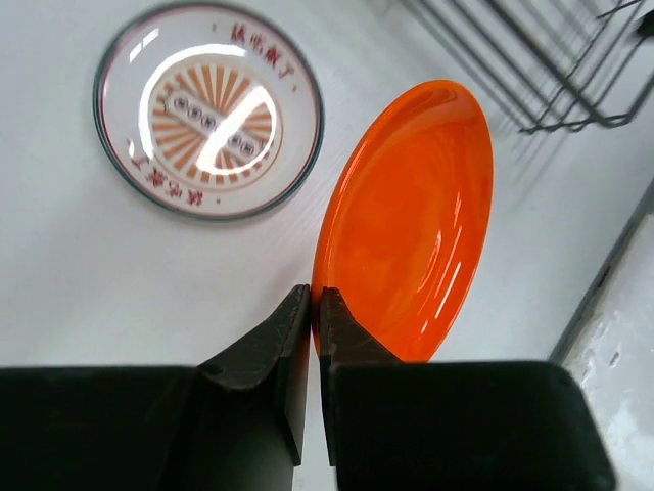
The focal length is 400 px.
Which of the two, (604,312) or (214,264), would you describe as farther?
(604,312)

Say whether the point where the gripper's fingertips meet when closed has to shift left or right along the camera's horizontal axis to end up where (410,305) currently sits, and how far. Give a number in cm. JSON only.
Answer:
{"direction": "right", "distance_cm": 4.3}

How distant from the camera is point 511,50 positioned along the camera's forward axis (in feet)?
1.374

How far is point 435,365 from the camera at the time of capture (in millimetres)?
34

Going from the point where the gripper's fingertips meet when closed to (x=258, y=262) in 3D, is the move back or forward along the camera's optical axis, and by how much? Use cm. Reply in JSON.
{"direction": "forward", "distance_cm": 19.7}

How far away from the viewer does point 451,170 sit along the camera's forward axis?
185mm

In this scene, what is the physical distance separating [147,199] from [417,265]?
0.784 ft

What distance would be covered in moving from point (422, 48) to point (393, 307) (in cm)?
31.6

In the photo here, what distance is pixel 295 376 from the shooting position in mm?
96

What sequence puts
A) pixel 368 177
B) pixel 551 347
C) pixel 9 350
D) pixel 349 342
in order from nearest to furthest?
pixel 349 342 → pixel 368 177 → pixel 9 350 → pixel 551 347

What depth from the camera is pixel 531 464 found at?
0.029 meters

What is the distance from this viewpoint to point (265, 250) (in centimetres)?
34.8

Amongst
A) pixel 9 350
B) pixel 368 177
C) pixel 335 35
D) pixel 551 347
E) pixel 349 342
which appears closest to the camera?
pixel 349 342

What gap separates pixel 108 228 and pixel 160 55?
0.145m

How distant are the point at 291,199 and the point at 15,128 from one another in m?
0.215

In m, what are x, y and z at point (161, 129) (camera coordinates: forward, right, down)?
(0.322, -0.136, -0.099)

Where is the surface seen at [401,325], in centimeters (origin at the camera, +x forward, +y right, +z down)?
(18.2, 3.2, 3.4)

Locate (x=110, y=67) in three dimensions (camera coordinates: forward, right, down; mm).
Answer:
(303, -168, -141)

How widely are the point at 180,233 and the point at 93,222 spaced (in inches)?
2.57

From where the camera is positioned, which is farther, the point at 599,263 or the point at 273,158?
the point at 599,263

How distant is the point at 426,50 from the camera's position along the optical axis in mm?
392

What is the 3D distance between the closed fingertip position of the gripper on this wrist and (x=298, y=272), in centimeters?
20.8

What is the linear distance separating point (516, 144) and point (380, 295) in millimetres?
335

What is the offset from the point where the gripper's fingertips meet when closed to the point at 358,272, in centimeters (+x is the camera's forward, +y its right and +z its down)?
(0.7, 1.7, -0.8)

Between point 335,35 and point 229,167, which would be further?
point 335,35

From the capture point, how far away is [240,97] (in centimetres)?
33.9

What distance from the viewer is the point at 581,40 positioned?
1.462 ft
